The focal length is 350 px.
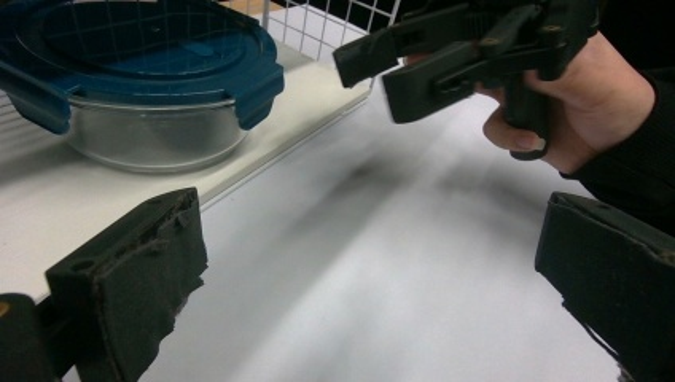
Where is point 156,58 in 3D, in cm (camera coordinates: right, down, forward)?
(-10.1, -7.4, 19.2)

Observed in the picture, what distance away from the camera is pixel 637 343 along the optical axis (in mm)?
66

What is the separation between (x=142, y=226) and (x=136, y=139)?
15.0cm

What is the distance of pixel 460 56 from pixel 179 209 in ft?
0.417

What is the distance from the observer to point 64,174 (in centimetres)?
20.3

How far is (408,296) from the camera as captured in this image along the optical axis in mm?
215

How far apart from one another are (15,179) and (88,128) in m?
0.056

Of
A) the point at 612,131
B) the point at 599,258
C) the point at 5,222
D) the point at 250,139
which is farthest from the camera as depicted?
the point at 250,139

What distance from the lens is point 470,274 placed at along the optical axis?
24.0 cm

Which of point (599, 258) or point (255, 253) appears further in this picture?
point (255, 253)

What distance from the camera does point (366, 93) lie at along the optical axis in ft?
1.229

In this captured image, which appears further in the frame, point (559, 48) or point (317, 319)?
point (317, 319)

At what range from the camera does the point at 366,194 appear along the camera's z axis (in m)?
0.274

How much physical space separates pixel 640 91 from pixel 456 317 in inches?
6.91

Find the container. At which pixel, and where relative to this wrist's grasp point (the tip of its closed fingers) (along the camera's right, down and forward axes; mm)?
(150, 78), offset (-106, -65, 63)

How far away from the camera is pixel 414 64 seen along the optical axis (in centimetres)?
14.4

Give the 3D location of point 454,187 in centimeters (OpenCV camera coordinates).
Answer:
(10.4, -0.4, 30.8)

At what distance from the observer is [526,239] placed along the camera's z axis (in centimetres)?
27.9
